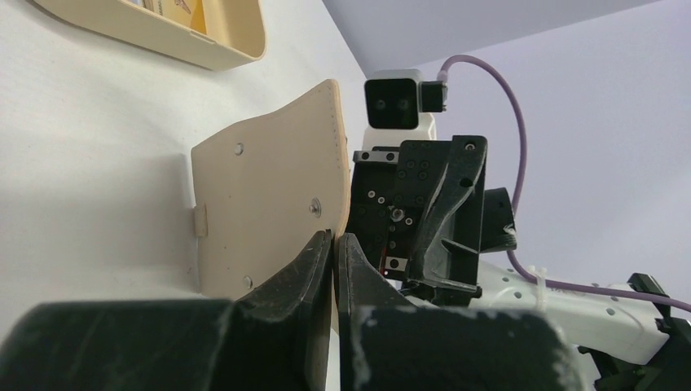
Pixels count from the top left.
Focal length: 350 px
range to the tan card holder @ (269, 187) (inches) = 7
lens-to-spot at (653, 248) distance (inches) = 28
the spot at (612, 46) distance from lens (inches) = 31
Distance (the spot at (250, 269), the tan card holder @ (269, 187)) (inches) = 2
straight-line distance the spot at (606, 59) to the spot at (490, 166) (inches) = 13
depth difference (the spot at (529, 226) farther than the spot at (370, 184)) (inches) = 20
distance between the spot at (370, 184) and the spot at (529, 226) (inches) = 26
